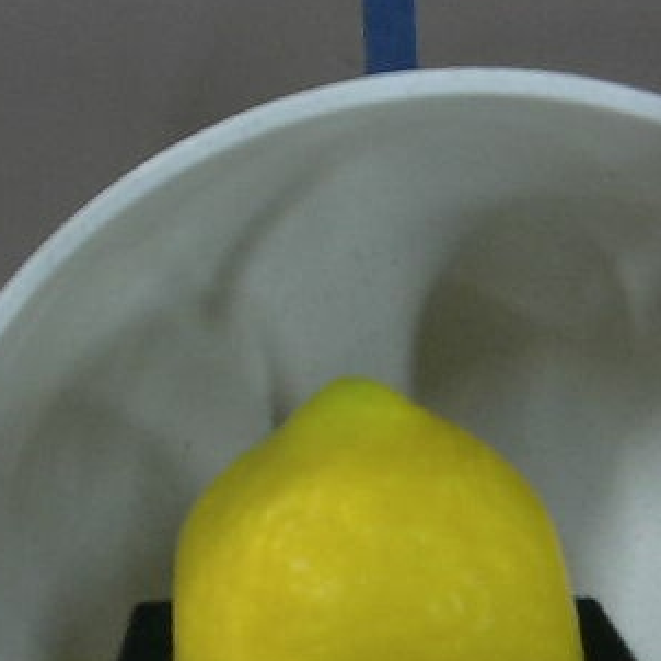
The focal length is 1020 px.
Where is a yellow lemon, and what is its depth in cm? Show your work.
Position in the image: (379, 642)
Edges: (174, 595), (570, 595)
Size in pixels = 570 - 174 = 396 px
Actual size: about 5.3 cm
Distance from the camera = focal length * actual size / size in pixels = 1020 * 5.3 / 396 = 13.7 cm
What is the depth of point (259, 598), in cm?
12.8
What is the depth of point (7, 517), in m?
0.169
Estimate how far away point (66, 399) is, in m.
0.181
